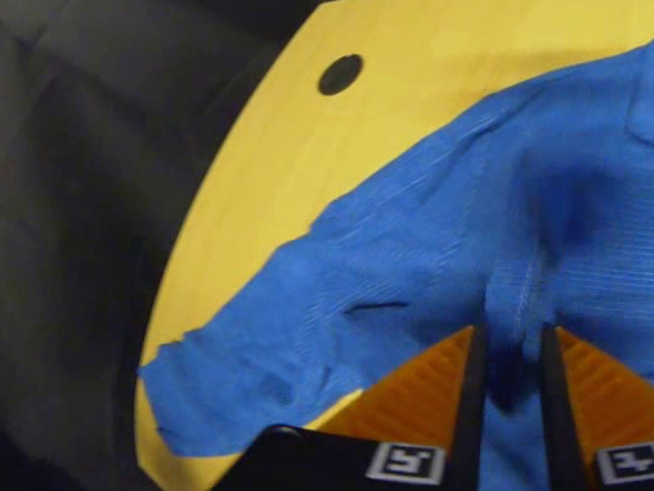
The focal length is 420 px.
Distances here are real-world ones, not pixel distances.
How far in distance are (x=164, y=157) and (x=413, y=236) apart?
1.800 feet

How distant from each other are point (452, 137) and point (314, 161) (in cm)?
14.1

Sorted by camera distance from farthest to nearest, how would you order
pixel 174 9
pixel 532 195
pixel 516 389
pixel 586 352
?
pixel 174 9
pixel 532 195
pixel 516 389
pixel 586 352

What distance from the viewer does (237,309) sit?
0.36 metres

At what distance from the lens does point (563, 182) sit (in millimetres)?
191

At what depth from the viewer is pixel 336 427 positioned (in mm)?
93

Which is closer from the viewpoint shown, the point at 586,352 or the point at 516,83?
the point at 586,352

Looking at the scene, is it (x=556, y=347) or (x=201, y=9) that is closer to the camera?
(x=556, y=347)

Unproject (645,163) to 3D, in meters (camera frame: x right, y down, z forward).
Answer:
(0.164, -0.046, 0.164)

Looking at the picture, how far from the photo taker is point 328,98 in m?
0.38

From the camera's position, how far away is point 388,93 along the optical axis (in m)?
0.33

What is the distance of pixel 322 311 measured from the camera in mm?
288

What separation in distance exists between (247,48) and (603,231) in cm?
58.9

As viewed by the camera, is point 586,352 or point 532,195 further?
point 532,195

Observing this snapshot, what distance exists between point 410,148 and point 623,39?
0.597ft

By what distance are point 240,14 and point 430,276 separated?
492mm

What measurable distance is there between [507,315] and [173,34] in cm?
60.7

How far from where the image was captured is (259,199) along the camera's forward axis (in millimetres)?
397

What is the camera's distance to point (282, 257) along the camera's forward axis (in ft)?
1.09

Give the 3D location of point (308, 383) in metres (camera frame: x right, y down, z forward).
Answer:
(-0.021, 0.106, 0.274)

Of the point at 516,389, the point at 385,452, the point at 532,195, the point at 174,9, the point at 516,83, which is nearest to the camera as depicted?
the point at 385,452

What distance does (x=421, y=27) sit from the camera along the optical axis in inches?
12.92

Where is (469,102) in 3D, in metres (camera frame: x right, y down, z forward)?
(0.099, -0.117, 0.268)
